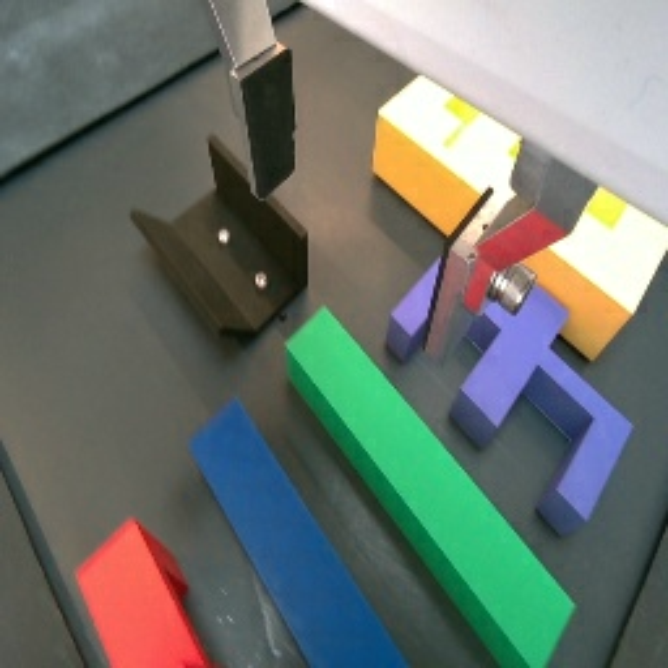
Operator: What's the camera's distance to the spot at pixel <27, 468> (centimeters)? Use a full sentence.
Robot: In camera coordinates, the spot at pixel <27, 468> has a depth of 27.5 cm.
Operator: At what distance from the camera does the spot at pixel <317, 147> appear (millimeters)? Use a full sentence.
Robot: Along the camera's viewing axis, the spot at pixel <317, 147> is 418 mm out.
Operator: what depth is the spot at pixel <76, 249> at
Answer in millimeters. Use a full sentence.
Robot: From the viewpoint of this photo, the spot at pixel <76, 249> is 355 mm away.
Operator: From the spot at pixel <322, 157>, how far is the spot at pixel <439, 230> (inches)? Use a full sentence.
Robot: Taking depth into account, the spot at pixel <322, 157> and the spot at pixel <439, 230> are 5.1 in apart.
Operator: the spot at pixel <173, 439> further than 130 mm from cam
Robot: yep
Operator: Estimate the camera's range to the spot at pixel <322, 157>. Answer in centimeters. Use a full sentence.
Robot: From where the picture was taken, the spot at pixel <322, 157> is about 41.2 cm away.
